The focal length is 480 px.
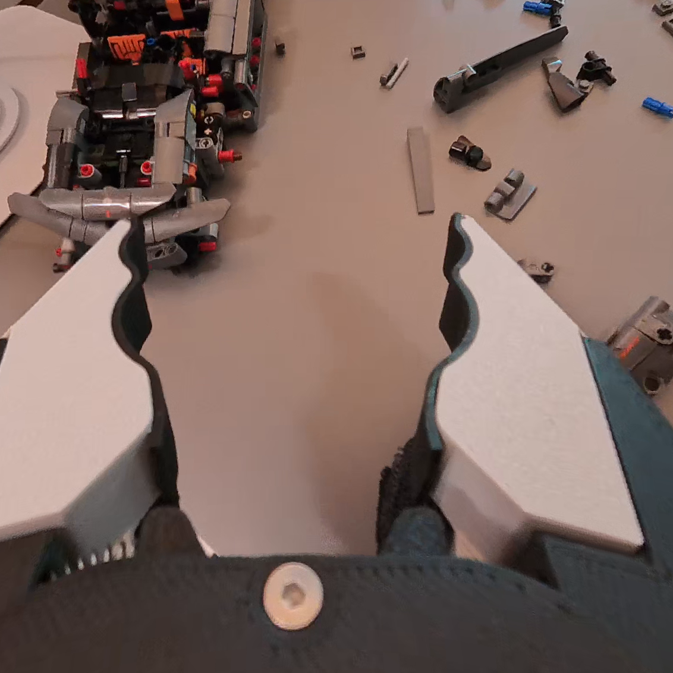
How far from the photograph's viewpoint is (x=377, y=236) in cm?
23.9

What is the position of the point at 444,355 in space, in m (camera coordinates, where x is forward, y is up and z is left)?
(0.219, -0.005, -0.046)

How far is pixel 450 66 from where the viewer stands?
26.8 centimetres

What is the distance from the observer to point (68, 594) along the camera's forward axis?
0.170ft

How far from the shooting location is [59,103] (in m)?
0.22

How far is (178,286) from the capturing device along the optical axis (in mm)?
240

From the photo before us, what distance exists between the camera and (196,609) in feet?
0.17

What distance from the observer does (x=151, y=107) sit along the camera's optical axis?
228mm

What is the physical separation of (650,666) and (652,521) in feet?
0.06

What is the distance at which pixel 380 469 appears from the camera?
208 millimetres

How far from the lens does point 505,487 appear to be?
0.07m

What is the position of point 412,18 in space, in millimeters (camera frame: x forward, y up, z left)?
(283, 205, -48)

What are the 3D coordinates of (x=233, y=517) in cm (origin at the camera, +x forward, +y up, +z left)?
(20.7, -7.1, 4.4)
